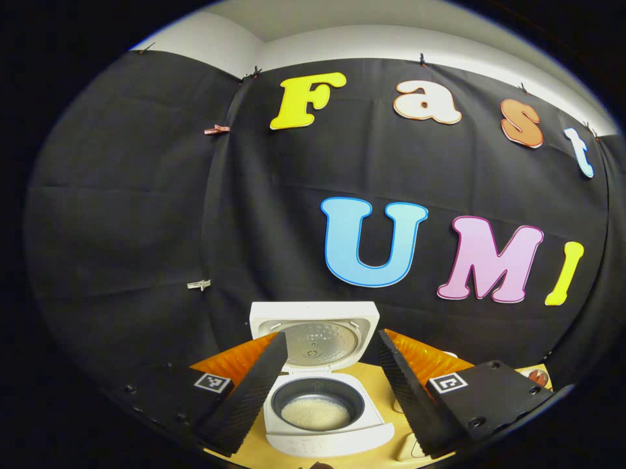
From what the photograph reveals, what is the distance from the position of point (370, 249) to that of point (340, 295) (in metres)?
0.203

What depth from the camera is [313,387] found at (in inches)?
14.63

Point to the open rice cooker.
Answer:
[328,417]

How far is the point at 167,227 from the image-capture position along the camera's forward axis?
65.2 centimetres

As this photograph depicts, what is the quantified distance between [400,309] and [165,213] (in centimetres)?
91.1

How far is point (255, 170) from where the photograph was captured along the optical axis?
0.756 metres

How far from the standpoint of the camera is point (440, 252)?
0.532 m

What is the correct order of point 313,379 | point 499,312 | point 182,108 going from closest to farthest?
point 313,379 → point 499,312 → point 182,108

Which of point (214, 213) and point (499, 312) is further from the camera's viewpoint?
point (214, 213)

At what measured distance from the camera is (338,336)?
372 mm

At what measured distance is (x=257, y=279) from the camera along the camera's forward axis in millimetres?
782

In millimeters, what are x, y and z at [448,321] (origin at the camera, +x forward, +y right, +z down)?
(516, 437, 322)

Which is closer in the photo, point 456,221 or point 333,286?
point 456,221

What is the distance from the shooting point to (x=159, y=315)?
597mm

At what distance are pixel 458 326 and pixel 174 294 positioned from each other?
1058 mm

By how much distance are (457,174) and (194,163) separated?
3.123 feet

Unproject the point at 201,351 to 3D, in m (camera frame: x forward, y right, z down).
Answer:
(0.736, -0.543, 0.616)

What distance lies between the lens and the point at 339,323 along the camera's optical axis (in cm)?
34.6
